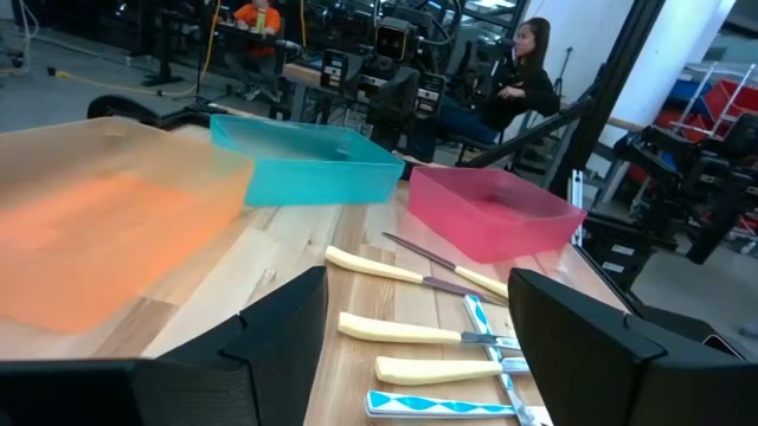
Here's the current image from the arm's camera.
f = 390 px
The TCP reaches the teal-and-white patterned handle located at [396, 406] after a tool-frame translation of 0.1 inches left, 5.8 inches down and 3.8 inches forward.
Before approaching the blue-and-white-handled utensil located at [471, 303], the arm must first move 3.2 inches right and 6.5 inches down.
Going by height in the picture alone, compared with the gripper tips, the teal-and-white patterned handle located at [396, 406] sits lower.
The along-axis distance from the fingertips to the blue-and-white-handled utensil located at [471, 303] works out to 9.8 inches.
